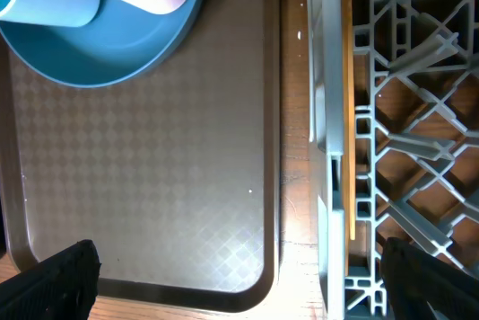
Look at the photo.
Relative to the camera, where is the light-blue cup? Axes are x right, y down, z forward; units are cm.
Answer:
-14.1, -12.2, 24.3
